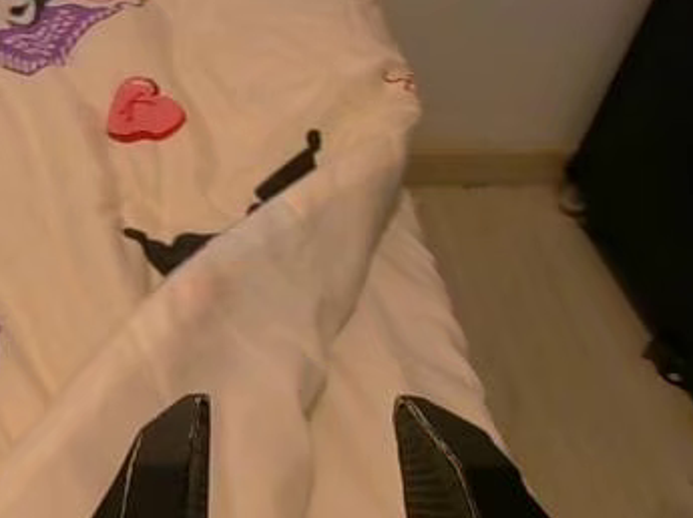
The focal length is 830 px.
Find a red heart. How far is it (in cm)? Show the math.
Location: (141, 113)
Opposite edges: (111, 109), (183, 109)
Span in the image = 183 - 111 = 72 px
Real span: about 6.0 cm
Distance from the camera = focal length * real span / span in the image = 830 * 6.0 / 72 = 69.2 cm
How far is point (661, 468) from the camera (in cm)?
98.8
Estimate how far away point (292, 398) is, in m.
0.471
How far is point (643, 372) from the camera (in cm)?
108.6
